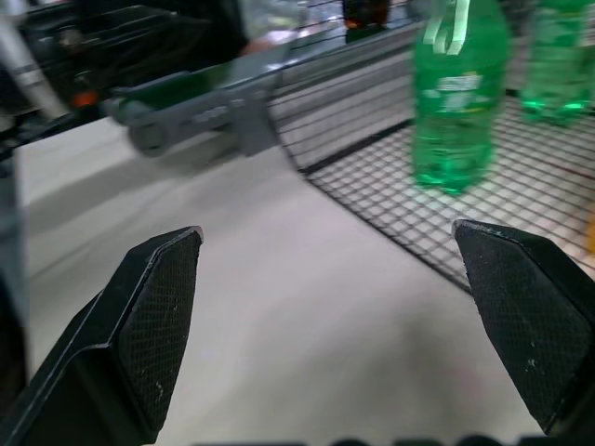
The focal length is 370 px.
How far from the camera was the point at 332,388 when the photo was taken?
0.577 feet

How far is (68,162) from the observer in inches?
17.87

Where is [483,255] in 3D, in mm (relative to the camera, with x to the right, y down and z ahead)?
(46, 8, 88)

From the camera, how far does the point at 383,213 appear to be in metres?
0.275

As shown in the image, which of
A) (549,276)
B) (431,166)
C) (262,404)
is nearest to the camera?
(549,276)

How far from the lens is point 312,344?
0.197 m

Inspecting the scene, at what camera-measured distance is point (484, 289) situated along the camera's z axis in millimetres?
88

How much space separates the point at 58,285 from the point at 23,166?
28.5cm

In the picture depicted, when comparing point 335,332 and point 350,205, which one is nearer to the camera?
point 335,332

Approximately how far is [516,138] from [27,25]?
1.212ft

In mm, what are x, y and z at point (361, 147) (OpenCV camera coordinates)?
(66, -73, 354)

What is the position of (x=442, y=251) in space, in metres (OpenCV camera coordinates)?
(0.097, 0.018, 0.237)

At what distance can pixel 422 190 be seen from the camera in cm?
29.0

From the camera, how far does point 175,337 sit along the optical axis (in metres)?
0.079

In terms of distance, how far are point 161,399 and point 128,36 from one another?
227 millimetres

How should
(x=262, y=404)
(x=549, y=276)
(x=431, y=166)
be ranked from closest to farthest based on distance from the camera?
(x=549, y=276) → (x=262, y=404) → (x=431, y=166)

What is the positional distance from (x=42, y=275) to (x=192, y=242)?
255mm

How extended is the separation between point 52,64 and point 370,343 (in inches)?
9.46

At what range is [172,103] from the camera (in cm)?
31.6

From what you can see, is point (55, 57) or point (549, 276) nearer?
point (549, 276)

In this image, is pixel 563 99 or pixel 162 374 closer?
pixel 162 374

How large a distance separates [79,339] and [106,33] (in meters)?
0.223

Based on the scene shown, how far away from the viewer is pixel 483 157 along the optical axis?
0.265m
